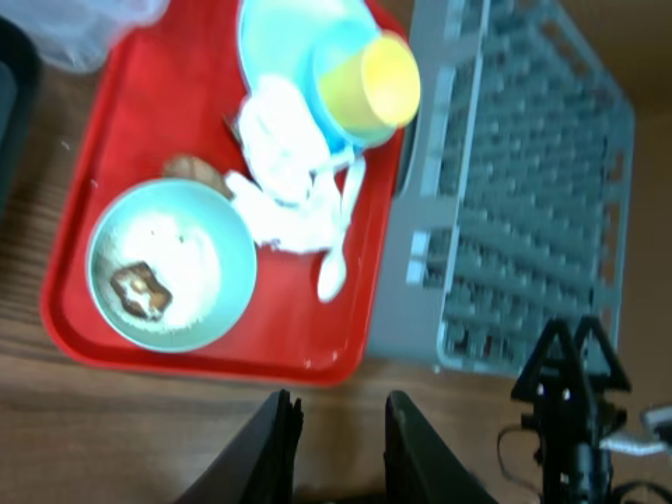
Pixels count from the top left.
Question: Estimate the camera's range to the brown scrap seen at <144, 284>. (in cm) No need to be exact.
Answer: 32 centimetres

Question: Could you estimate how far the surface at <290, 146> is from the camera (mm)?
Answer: 396 millimetres

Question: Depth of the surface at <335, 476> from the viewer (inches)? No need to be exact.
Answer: 18 inches

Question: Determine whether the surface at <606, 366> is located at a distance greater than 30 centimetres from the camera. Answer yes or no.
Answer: Yes

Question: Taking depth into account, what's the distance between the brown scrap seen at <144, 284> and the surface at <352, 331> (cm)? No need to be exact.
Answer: 23 centimetres

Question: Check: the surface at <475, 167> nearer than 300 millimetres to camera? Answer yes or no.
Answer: No

